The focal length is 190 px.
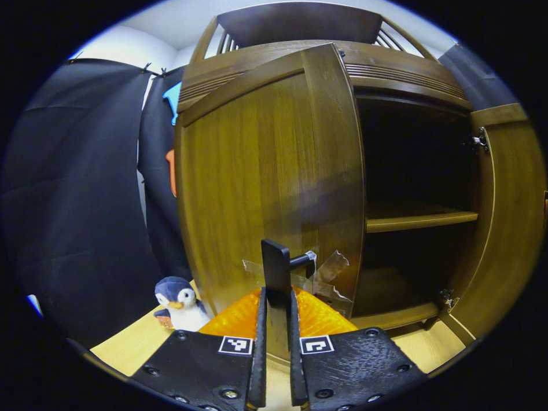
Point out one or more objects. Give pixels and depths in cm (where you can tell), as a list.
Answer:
- shoe cabinet (404, 66)
- toy penguin (178, 304): 30.9 cm

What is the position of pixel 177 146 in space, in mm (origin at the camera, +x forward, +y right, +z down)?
(246, -150, -103)

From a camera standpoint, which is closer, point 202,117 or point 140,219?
point 202,117

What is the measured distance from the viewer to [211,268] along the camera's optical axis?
251mm

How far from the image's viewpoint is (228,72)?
220 mm

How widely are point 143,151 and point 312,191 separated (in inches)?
33.62

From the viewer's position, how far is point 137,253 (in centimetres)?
59.9

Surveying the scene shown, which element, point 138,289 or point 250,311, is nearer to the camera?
point 250,311

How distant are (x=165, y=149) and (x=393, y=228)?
853mm

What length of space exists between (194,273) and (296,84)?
1.115 ft

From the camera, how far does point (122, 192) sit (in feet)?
1.833

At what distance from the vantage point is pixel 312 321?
79 mm

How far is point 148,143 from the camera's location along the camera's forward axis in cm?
65.9

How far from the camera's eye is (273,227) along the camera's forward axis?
172 mm

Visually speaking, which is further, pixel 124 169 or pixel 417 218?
pixel 124 169

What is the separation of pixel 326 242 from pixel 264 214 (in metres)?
0.066

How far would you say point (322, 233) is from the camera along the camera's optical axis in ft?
0.469

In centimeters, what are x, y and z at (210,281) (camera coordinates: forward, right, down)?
(26.3, -10.3, 13.8)
